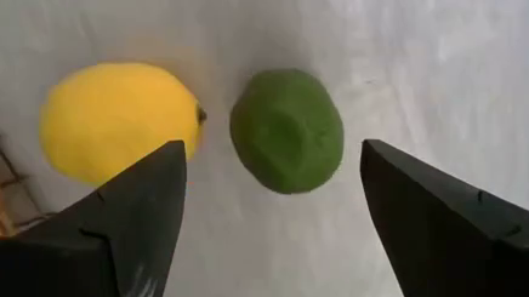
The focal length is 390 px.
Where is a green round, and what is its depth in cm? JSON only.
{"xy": [288, 129], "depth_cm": 15.2}
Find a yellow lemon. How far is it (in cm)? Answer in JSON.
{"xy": [118, 119], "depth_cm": 15.1}
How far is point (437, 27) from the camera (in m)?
0.178
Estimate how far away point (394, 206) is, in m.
0.086
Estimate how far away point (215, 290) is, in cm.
23.1
